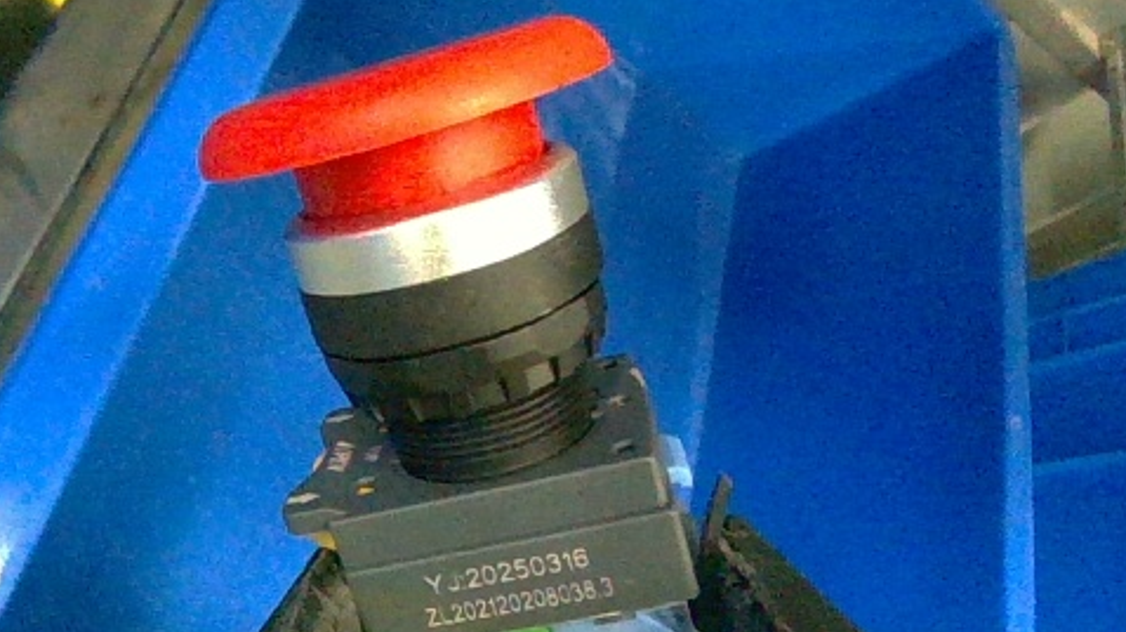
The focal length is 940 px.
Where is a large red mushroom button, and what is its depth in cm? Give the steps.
Pixel: (411, 123)
Edge pixels: (391, 60), (434, 209)
Apparent size = √((434 − 391)² + (209 − 60)²) = 155 px
Real size ≈ 1.3 cm
Distance from the camera = focal length × real size / apparent size = 940 × 1.3 / 155 = 7.9 cm
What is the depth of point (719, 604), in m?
0.087
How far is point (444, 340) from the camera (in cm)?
8.2
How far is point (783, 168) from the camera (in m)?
0.565
